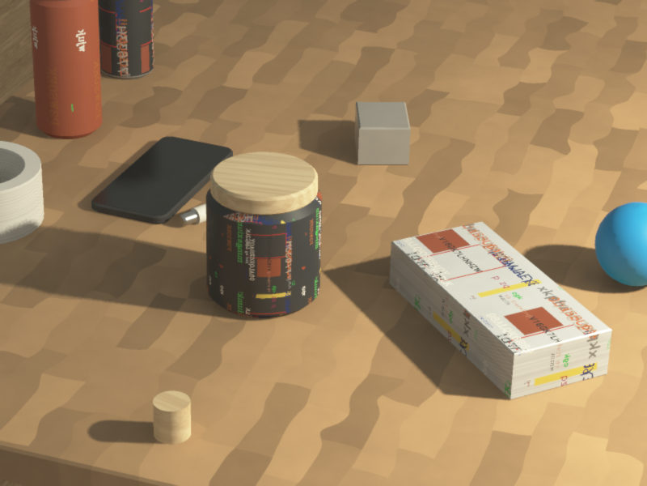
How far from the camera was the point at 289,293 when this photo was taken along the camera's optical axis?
1.434m

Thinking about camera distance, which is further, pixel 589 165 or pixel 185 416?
pixel 589 165

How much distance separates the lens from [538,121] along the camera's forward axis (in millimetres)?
1778

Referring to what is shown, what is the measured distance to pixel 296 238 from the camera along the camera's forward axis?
4.642ft

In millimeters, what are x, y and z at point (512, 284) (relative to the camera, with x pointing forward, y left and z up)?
(1421, -143, -32)

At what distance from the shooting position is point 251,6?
2021mm

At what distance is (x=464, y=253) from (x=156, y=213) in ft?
0.910

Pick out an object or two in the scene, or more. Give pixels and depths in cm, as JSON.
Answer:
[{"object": "phone", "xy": [161, 180], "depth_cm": 163.2}, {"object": "jar", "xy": [264, 235], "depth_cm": 140.4}]

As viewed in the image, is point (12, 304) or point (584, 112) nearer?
point (12, 304)

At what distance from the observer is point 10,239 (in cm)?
154.4

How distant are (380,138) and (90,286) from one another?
1.075 ft

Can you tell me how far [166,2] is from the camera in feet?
6.648

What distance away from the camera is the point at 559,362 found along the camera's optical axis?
1.357 metres

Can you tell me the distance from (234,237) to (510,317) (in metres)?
0.216

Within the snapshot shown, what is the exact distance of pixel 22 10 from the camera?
4.047 metres

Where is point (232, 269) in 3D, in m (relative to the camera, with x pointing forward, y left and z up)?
(1.425, 0.069, -0.020)

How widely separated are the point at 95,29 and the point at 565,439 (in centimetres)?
62.3

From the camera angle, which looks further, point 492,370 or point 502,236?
point 502,236
